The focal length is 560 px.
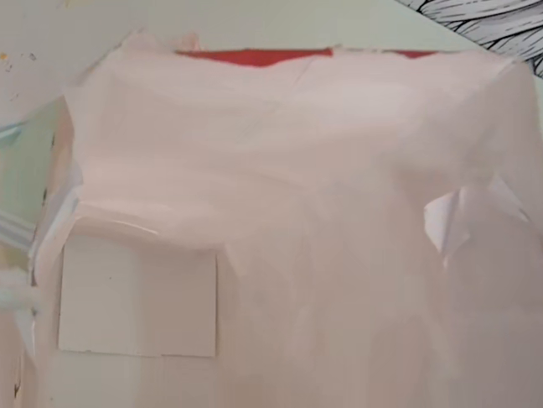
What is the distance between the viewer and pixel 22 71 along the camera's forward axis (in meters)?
0.376

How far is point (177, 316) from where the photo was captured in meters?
0.383

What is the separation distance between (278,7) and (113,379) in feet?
1.003

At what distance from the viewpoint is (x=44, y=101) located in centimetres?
37.8

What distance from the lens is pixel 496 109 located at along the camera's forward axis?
18.7 centimetres

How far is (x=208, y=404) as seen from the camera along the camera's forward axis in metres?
0.377

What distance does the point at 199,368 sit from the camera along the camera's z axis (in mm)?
381

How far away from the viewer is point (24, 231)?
35.0 centimetres

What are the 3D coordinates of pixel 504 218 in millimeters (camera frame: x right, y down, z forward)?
(65, 5, 188)

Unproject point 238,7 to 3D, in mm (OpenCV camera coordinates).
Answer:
(-32, -145, 468)

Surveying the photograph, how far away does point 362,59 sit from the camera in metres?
0.176

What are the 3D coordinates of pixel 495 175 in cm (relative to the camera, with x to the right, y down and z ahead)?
(6.3, -0.7, 18.9)

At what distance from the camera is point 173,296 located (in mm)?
385
